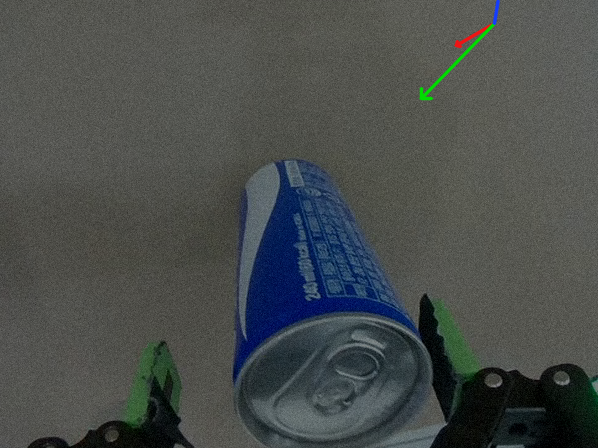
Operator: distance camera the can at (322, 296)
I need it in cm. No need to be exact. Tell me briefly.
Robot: It's about 10 centimeters away.
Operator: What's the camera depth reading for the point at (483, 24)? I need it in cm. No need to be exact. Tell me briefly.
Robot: It's 20 centimeters away.
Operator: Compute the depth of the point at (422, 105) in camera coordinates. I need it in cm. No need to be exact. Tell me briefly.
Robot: About 22 centimeters from the camera.
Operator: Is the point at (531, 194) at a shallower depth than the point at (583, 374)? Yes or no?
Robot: No.
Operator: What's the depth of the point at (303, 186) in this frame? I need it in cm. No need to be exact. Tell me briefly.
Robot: It's about 18 centimeters away.
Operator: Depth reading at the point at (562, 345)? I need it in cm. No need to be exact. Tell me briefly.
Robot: Estimated at 30 centimeters.
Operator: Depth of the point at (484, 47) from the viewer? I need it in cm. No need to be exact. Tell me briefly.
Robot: Somewhere near 21 centimeters.
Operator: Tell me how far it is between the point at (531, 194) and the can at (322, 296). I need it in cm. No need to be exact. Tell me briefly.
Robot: About 19 centimeters.
